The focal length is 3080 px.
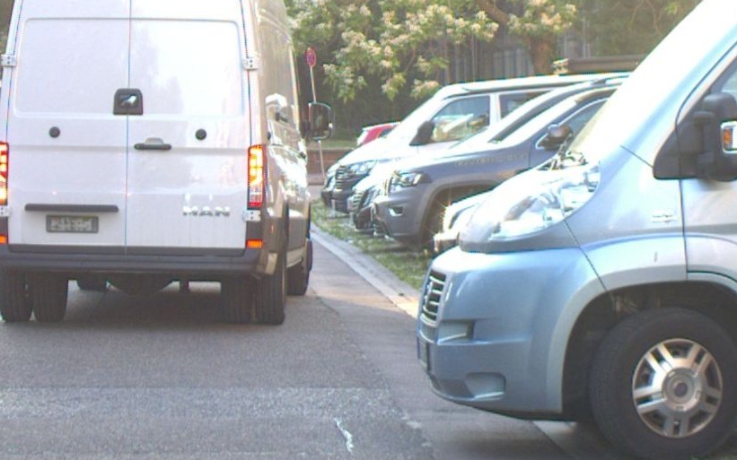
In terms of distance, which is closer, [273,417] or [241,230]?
[273,417]

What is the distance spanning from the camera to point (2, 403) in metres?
15.9

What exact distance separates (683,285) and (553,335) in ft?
2.25

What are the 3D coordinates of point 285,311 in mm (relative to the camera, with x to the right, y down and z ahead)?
(-594, 582, 22076)

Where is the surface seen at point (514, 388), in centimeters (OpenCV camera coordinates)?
(63, 68, 1338)

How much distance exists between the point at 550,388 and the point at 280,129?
8061mm

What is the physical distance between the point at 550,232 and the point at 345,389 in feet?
11.9

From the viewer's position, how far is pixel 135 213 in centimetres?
2088

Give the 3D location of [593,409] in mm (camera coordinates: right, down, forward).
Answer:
(974, 774, 13451)

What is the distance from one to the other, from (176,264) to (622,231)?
27.2 feet

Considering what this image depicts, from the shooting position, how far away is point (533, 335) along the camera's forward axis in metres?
13.1

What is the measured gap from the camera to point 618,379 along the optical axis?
42.8 ft

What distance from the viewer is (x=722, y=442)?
43.0 feet

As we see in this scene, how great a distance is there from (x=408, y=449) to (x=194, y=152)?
754cm

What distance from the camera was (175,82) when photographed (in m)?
21.0

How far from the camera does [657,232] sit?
13.1 meters

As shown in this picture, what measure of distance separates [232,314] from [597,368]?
29.5ft

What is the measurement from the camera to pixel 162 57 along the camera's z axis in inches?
827

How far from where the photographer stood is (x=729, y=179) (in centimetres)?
1312
